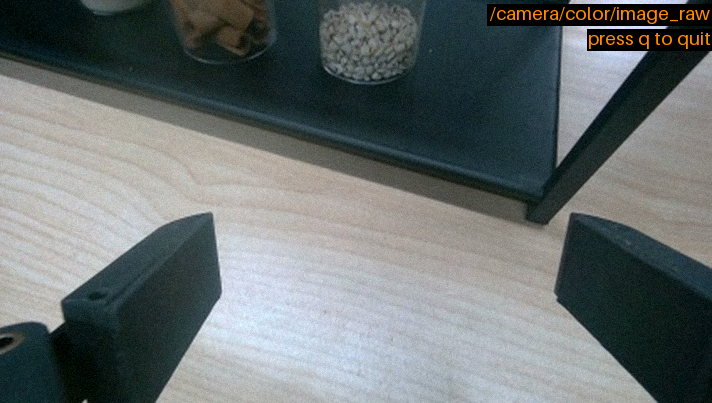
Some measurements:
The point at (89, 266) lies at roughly 166 mm from the camera.
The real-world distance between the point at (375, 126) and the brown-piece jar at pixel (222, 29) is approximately 111 mm.
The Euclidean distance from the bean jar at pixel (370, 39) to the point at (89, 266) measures 180 mm.
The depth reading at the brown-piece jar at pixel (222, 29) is 218 mm.
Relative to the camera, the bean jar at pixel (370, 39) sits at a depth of 201 mm.
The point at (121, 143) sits 209 mm from the camera.
